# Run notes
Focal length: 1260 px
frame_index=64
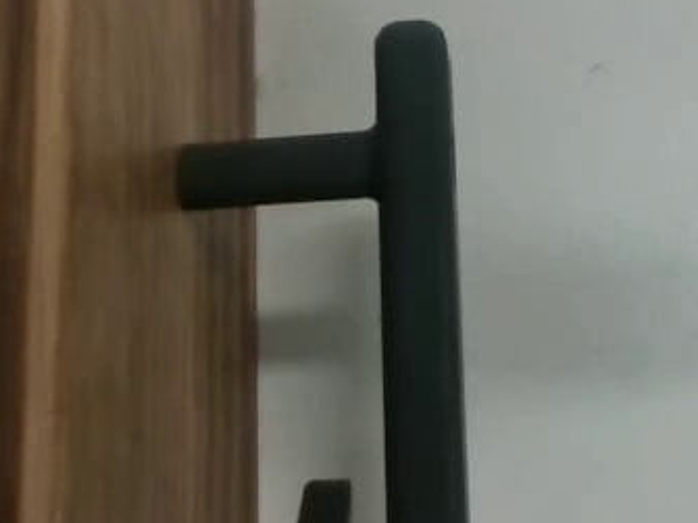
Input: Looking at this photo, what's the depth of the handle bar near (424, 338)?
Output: about 0.239 meters
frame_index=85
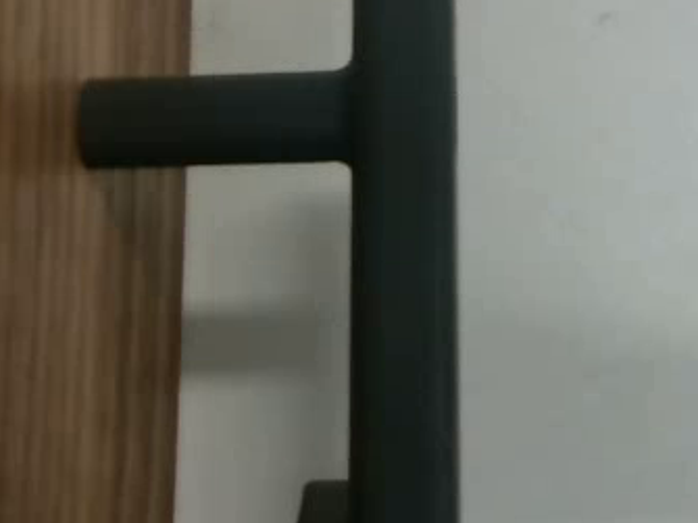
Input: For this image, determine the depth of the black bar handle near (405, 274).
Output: about 0.154 meters
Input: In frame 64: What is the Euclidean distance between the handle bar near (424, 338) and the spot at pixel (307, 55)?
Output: about 0.119 meters
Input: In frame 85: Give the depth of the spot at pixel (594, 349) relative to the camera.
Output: about 0.236 meters
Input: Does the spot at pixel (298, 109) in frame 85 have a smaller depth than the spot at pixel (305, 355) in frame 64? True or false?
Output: true
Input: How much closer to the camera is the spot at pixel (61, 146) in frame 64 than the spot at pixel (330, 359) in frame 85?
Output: 0.040 meters
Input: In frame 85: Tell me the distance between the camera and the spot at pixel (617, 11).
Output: about 0.250 meters
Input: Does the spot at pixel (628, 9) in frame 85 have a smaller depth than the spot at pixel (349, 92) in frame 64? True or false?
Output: true
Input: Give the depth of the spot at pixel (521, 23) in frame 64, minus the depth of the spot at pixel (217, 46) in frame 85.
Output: 0.055 meters
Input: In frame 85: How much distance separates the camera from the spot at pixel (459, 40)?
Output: about 0.256 meters
